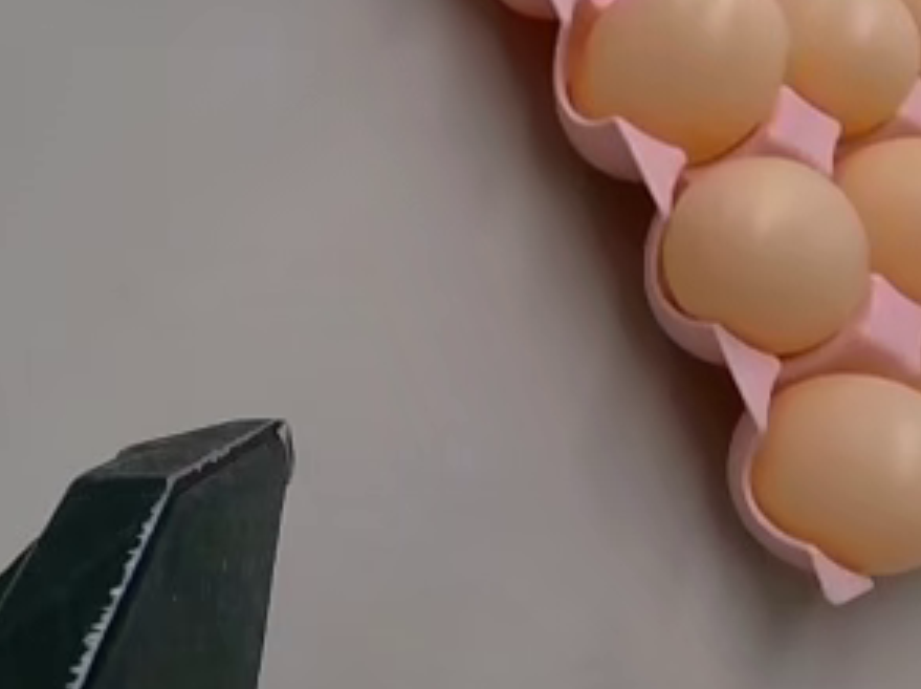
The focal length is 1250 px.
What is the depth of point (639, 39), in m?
0.254
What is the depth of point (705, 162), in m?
0.263
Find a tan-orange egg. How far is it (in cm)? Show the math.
Position in the image: (762, 250)
Edges: (678, 207), (865, 296)
Size in pixels = √((865 − 678)² + (296 − 207)²) = 207 px
Real size ≈ 4.3 cm
Distance from the camera = focal length × real size ÷ size in pixels = 1250 × 4.3 ÷ 207 = 26.0 cm
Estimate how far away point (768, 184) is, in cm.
24.7
